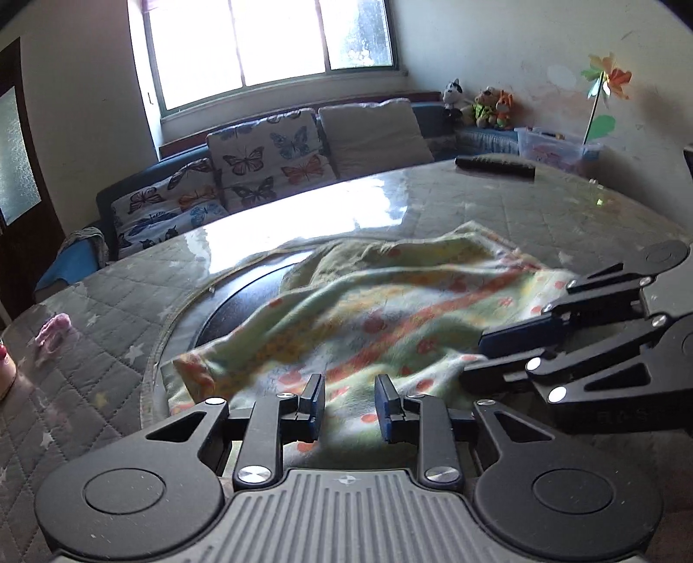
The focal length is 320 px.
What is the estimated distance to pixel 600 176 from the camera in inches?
47.19

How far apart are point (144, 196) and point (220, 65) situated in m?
1.395

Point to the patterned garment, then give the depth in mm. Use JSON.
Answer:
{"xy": [390, 312], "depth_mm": 219}

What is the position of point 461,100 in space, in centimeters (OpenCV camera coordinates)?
(79.2, -143.4, 183.7)

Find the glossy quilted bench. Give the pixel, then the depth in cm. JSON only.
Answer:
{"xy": [433, 195], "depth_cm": 45.2}

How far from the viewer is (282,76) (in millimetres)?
2107

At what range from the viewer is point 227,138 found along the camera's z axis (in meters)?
1.448

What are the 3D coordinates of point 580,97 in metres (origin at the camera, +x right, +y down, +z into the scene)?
(1.220, -1.095, 1.097)

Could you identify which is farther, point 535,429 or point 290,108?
point 290,108

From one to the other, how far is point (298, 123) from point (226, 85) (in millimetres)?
1113

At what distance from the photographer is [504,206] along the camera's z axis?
0.399 metres

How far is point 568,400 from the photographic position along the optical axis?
0.092m

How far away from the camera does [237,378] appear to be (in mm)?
204

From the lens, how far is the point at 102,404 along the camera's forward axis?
0.205 m

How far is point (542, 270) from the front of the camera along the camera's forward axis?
236 millimetres

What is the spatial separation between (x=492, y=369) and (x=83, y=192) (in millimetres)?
2158

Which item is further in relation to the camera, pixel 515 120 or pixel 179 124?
pixel 179 124

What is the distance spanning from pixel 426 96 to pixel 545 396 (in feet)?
8.728

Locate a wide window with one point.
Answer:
(277, 43)

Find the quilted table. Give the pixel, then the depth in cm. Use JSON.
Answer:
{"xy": [108, 303], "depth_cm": 34.1}

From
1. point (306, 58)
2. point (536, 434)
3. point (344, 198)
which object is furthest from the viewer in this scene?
point (306, 58)
